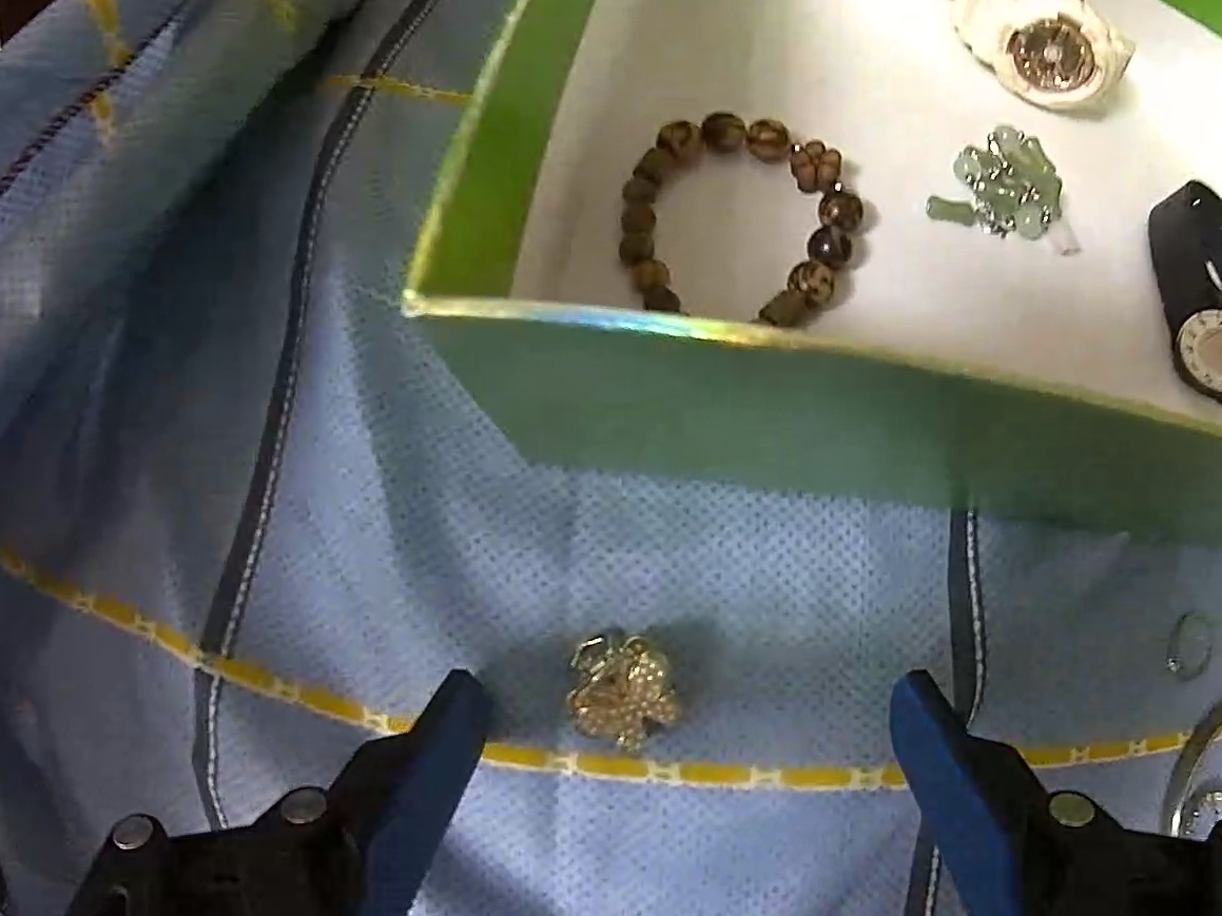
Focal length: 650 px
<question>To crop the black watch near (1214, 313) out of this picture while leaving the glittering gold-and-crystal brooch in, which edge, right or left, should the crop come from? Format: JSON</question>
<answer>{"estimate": "right"}</answer>
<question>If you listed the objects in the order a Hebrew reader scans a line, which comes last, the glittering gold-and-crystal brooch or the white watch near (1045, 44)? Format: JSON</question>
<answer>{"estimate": "the glittering gold-and-crystal brooch"}</answer>
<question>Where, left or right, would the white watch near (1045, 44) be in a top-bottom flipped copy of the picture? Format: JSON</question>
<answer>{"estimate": "right"}</answer>
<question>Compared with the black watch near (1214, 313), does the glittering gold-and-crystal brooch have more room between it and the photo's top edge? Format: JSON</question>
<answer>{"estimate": "yes"}</answer>
